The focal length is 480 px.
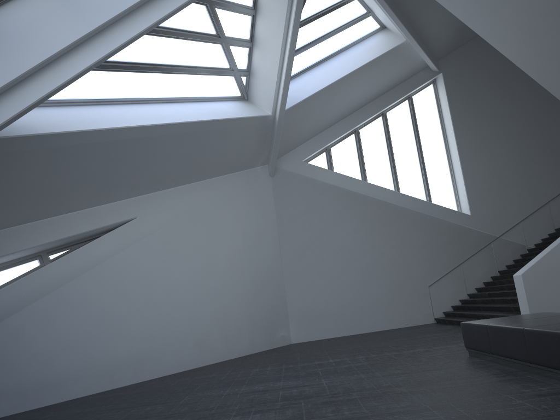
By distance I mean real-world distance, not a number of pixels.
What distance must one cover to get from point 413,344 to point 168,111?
7.97 meters

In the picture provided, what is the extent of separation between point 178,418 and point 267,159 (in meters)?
11.1

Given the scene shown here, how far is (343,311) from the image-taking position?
16.2m

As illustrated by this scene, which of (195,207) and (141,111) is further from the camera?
(195,207)

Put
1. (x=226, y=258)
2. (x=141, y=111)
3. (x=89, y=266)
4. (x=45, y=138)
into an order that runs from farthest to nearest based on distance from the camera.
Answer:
(x=226, y=258)
(x=141, y=111)
(x=89, y=266)
(x=45, y=138)

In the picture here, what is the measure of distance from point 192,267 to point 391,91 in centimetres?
1085

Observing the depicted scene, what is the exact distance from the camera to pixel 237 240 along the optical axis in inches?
560

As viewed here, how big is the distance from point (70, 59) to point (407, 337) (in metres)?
10.4

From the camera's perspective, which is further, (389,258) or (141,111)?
(389,258)

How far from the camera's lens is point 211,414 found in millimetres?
6094

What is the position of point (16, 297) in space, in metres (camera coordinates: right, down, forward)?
(-4.66, 1.55, 8.56)

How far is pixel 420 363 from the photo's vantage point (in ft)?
26.7

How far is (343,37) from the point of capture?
16.5 metres

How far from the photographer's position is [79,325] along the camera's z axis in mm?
9423

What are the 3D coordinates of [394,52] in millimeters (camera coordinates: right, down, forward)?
(4043, -5548, 17113)

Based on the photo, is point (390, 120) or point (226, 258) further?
point (390, 120)

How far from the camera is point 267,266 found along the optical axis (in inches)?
603

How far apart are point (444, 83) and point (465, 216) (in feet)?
17.8

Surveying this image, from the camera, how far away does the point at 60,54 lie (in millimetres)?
7804

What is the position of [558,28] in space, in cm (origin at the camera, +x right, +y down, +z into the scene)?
(574, -375, 1002)

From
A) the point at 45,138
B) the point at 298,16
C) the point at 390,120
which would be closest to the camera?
the point at 45,138

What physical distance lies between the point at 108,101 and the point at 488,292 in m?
13.0

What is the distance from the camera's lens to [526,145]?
64.8ft
